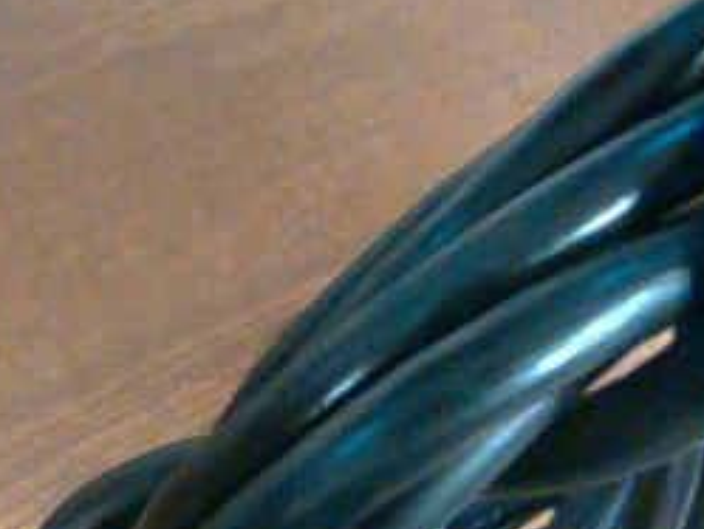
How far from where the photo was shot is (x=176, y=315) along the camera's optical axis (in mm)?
361

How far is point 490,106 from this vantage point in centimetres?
40.5

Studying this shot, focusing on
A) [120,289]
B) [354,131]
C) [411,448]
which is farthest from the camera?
[354,131]

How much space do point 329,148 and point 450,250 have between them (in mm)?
316

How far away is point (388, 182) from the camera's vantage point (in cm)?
38.8

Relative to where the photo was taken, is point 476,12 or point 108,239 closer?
point 108,239

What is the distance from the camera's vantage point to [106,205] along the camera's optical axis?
37.1 cm

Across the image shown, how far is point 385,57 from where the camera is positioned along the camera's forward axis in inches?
16.00

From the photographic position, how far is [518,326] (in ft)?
0.244

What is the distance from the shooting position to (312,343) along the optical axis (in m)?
0.082

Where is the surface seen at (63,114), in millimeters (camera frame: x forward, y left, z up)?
(382, 124, 65)

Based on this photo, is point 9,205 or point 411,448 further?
point 9,205

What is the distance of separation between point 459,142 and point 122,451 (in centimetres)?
18.7

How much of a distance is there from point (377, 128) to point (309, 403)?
12.83 inches

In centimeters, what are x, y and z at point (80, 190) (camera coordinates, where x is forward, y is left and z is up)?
(37.2, 11.4, 3.1)

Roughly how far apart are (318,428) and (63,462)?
0.289 metres

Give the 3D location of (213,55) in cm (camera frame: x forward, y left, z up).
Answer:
(39.8, 6.1, 9.2)

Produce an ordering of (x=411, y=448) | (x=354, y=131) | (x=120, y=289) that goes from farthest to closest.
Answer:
1. (x=354, y=131)
2. (x=120, y=289)
3. (x=411, y=448)

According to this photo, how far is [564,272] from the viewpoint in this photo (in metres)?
0.077

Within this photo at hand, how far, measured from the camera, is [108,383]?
1.145 ft

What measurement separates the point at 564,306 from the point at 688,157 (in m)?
0.016

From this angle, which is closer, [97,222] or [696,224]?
[696,224]

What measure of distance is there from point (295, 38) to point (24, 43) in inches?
4.74
